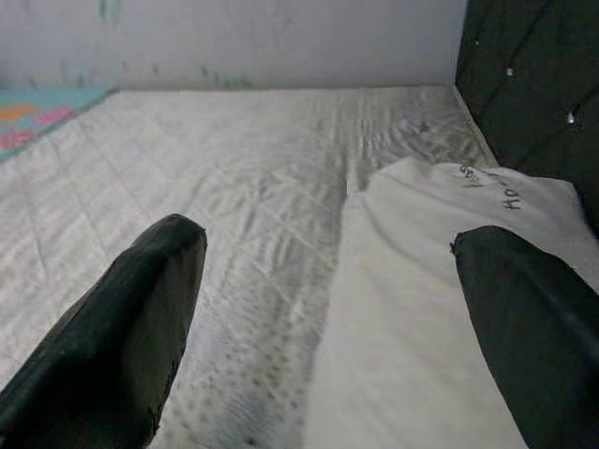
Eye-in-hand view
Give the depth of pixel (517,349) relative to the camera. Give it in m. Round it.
0.08
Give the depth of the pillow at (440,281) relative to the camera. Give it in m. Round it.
0.37
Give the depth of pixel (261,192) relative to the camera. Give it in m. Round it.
0.82
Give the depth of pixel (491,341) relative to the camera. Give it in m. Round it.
0.09
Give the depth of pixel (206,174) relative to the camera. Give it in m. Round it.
0.89
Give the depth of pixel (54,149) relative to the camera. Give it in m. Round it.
1.07
